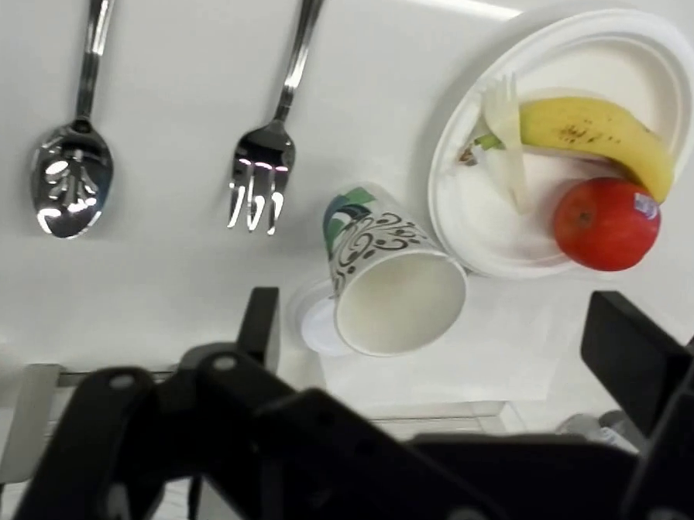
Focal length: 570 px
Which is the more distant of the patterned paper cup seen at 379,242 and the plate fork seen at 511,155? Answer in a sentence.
Depth comparison of the patterned paper cup seen at 379,242 and the plate fork seen at 511,155: the farther is the plate fork.

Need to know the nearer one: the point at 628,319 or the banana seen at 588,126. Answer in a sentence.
Looking at the point at 628,319 and the banana seen at 588,126, what sits nearer the lens is the point at 628,319.

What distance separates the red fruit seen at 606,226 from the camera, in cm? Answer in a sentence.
The red fruit seen at 606,226 sits 45.8 centimeters from the camera.

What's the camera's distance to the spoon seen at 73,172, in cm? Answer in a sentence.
The z-distance from the camera to the spoon seen at 73,172 is 35.6 centimeters.

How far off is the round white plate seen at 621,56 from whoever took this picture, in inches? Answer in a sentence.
The round white plate seen at 621,56 sits 16.6 inches from the camera.

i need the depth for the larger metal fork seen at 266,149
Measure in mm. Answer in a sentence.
The camera is separated from the larger metal fork seen at 266,149 by 393 millimeters.

